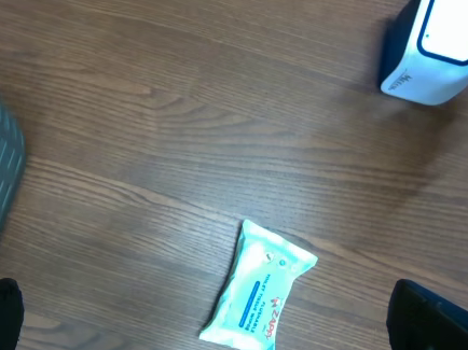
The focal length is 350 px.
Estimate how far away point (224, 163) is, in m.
0.419
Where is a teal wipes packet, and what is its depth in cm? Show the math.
Location: (271, 261)
Endpoints: (238, 348), (281, 237)
Apparent span = √((281 - 238)² + (348 - 237)²) = 119 px
Real span ≈ 12.3 cm
Distance from the camera = focal length × real span / apparent span = 350 × 12.3 / 119 = 36.2 cm
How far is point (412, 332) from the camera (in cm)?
8.3
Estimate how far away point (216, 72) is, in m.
0.443
